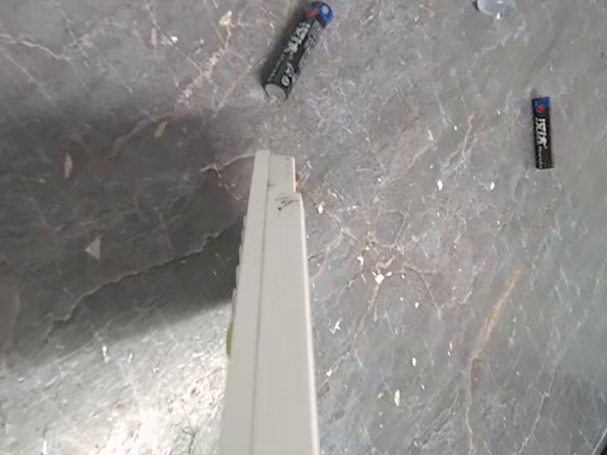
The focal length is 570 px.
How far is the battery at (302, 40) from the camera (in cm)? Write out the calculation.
Physical span: about 4.3 cm
Opposite edges: (270, 97), (324, 3)
Apparent span = sqrt((324 - 270)^2 + (97 - 3)^2) = 108 px
Depth = focal length * physical span / apparent span = 570 * 4.3 / 108 = 22.7 cm
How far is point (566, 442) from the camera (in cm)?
38.4
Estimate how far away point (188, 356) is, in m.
0.191
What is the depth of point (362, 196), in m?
0.251
